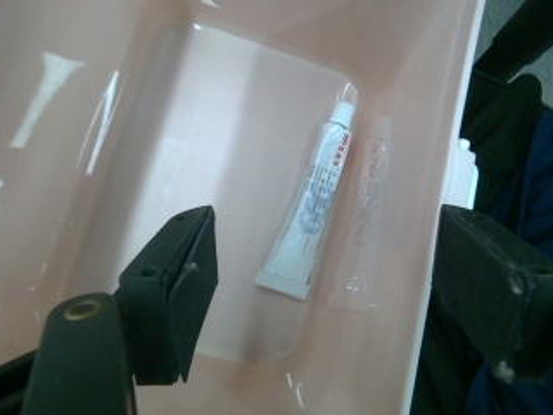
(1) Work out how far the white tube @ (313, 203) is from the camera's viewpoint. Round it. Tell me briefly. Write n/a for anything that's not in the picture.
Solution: From where the picture was taken, the white tube @ (313, 203) is about 24 cm away.
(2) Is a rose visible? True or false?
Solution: False
